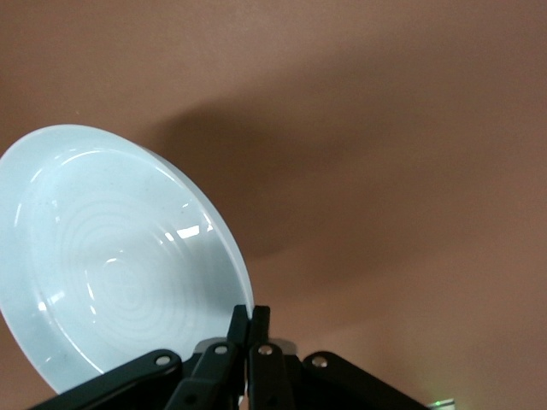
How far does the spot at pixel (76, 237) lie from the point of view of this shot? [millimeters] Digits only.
191
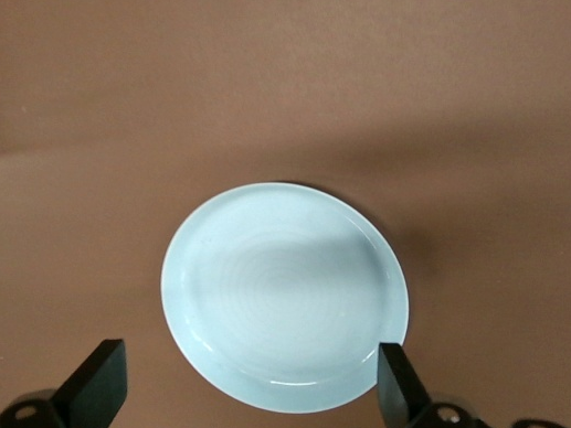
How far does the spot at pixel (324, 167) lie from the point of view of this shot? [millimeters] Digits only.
302
